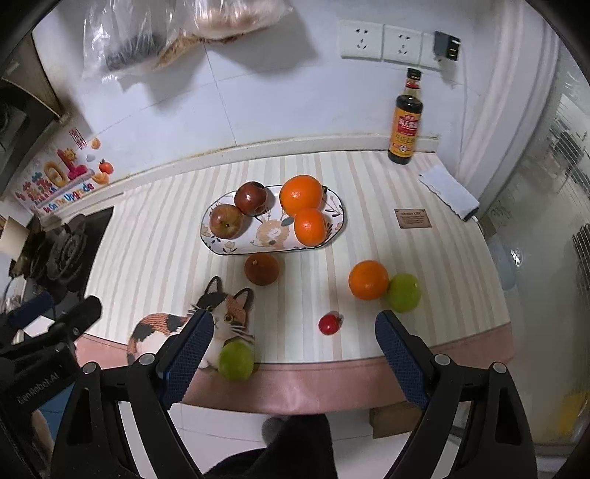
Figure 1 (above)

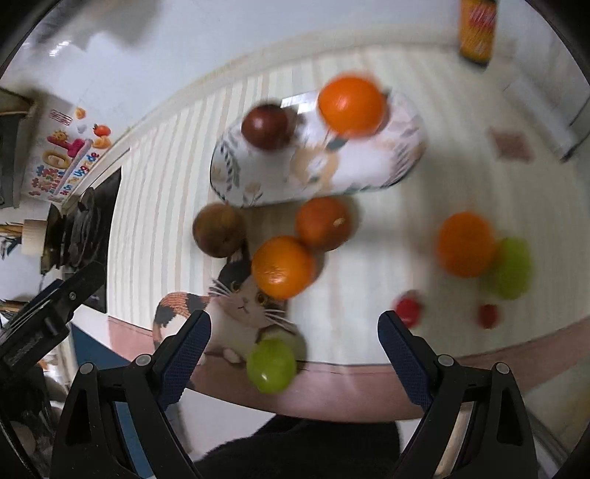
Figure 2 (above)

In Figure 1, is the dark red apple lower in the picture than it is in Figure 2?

yes

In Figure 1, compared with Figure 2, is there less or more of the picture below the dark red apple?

less

